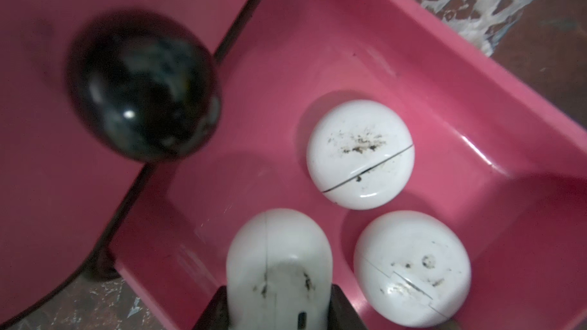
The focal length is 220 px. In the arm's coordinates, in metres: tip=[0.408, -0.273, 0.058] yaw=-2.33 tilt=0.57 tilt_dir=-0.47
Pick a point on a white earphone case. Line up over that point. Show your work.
White earphone case: at (279, 263)
Where the gripper would land: (277, 293)
Gap right in the picture ≈ 0.005 m
Gap up in the picture ≈ 0.020 m
Picture right, in the arm's axes = (cos(yaw), sin(yaw)) = (cos(-2.33), sin(-2.33)) = (-0.688, -0.725)
Picture up, in the arm's axes = (-sin(yaw), cos(yaw)) = (0.725, -0.688)
Move = gap right * picture right + gap up * picture up = 0.005 * (-0.688, -0.725) + 0.020 * (0.725, -0.688) = (0.011, -0.017) m
New position = tip + move = (0.408, -0.273) + (0.011, -0.017) = (0.419, -0.290) m
Distance to move = sqrt(0.011^2 + (-0.017)^2) = 0.02025 m
Lined up already (within 0.02 m)? 0.02025 >= 0.02, so no
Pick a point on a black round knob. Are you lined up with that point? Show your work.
Black round knob: at (143, 89)
Where the gripper would land: (277, 293)
Gap right in the picture ≈ -0.013 m
Gap up in the picture ≈ 0.060 m
Picture right, in the arm's axes = (cos(yaw), sin(yaw)) = (cos(-2.33), sin(-2.33)) = (-0.688, -0.725)
Picture up, in the arm's axes = (-sin(yaw), cos(yaw)) = (0.725, -0.688)
Move = gap right * picture right + gap up * picture up = -0.013 * (-0.688, -0.725) + 0.060 * (0.725, -0.688) = (0.052, -0.032) m
New position = tip + move = (0.408, -0.273) + (0.052, -0.032) = (0.460, -0.305) m
Distance to move = sqrt(0.052^2 + (-0.032)^2) = 0.061 m
Lined up (within 0.02 m)? 0.061 >= 0.02, so no
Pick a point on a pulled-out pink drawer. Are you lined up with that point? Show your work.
Pulled-out pink drawer: at (270, 79)
Where the gripper would land: (277, 293)
Gap right in the picture ≈ -0.008 m
Gap up in the picture ≈ 0.103 m
Picture right, in the arm's axes = (cos(yaw), sin(yaw)) = (cos(-2.33), sin(-2.33)) = (-0.688, -0.725)
Picture up, in the arm's axes = (-sin(yaw), cos(yaw)) = (0.725, -0.688)
Move = gap right * picture right + gap up * picture up = -0.008 * (-0.688, -0.725) + 0.103 * (0.725, -0.688) = (0.080, -0.065) m
New position = tip + move = (0.408, -0.273) + (0.080, -0.065) = (0.488, -0.338) m
Distance to move = sqrt(0.080^2 + (-0.065)^2) = 0.103 m
Lined up (within 0.02 m)? 0.103 >= 0.02, so no
